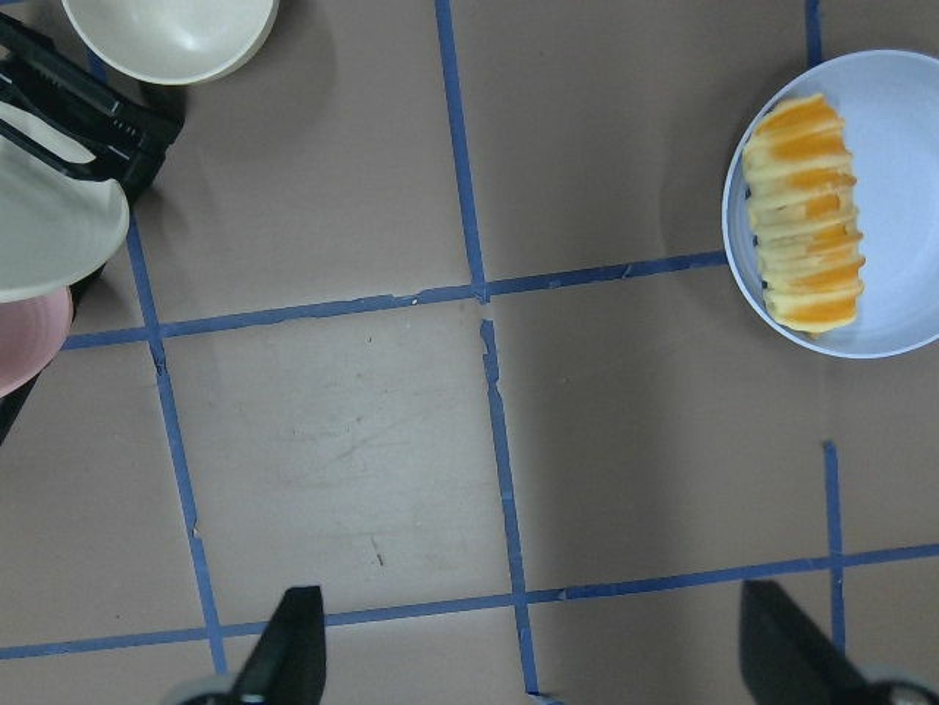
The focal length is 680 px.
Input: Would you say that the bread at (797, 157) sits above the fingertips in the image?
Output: yes
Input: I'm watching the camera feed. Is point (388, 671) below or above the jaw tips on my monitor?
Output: below
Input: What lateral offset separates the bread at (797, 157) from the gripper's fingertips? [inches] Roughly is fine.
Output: right by 7 inches
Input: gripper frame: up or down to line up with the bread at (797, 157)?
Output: up
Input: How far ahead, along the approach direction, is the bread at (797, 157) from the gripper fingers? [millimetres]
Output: 279 millimetres
